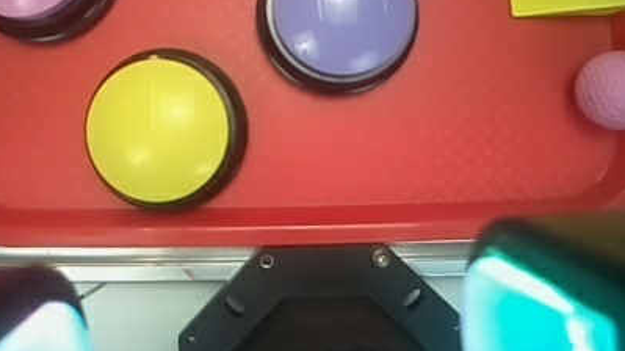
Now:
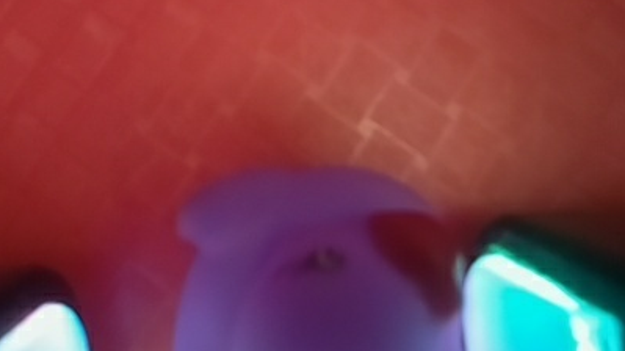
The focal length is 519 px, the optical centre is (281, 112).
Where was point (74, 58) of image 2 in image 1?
out of view
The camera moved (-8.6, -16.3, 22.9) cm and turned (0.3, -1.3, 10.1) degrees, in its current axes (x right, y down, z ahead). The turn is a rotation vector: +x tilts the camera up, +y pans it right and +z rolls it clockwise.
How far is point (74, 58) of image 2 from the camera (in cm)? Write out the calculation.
In image 1: out of view, so can't triangulate
Estimated depth: about 7.0 cm
